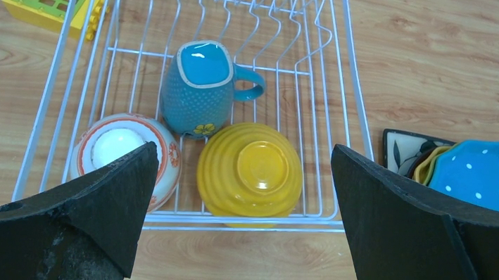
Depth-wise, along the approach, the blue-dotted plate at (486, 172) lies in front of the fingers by 4.2 in.
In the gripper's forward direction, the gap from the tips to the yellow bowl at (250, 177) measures 2.5 in.
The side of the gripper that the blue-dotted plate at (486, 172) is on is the right.
